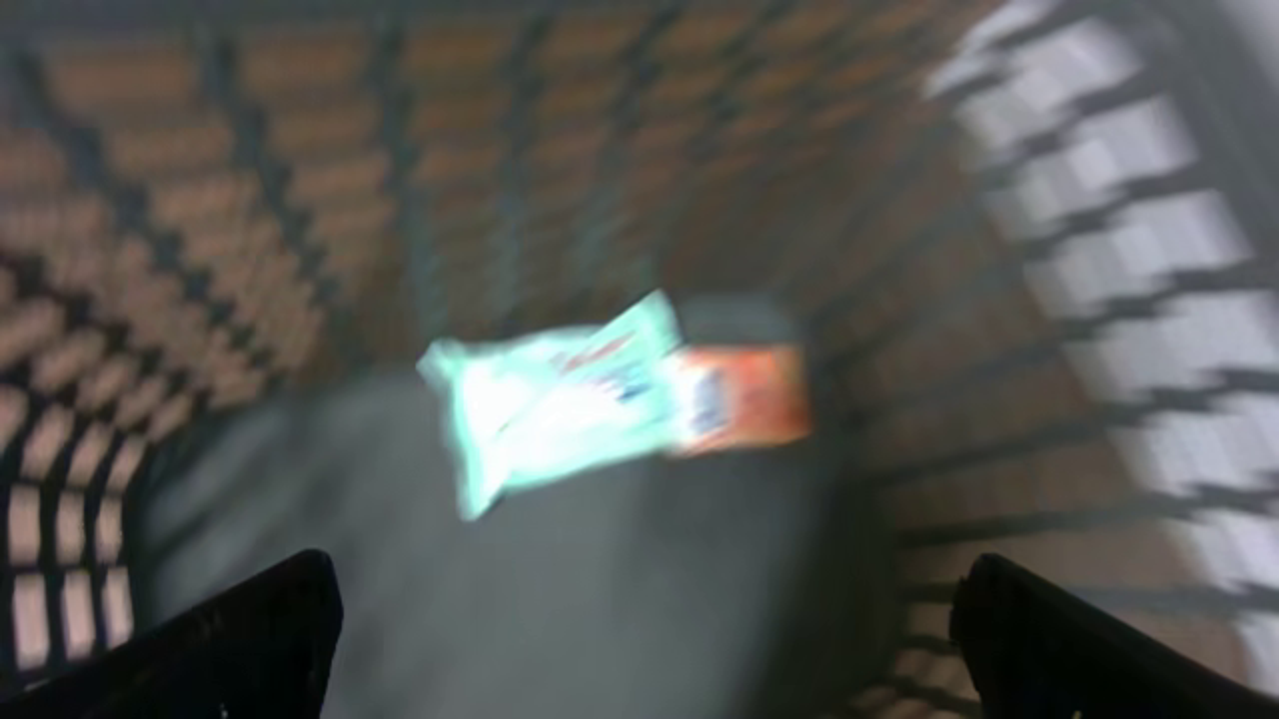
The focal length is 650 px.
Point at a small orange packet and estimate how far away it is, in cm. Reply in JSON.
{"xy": [734, 382], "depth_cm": 34.5}
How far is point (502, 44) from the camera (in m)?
0.164
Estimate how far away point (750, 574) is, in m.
0.338
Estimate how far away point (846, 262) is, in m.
0.348
